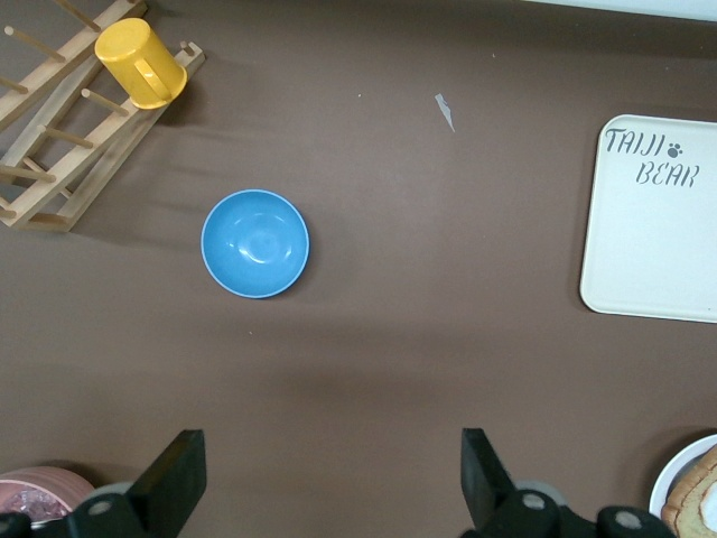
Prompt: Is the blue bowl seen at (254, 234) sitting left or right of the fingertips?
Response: Left

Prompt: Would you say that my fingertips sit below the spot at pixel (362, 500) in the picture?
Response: No

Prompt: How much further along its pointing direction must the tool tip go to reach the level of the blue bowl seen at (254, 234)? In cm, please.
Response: Approximately 41.4 cm

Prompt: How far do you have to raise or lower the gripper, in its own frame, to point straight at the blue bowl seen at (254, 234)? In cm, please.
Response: Up 7.8 cm

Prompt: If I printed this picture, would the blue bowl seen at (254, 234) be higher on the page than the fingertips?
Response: Yes

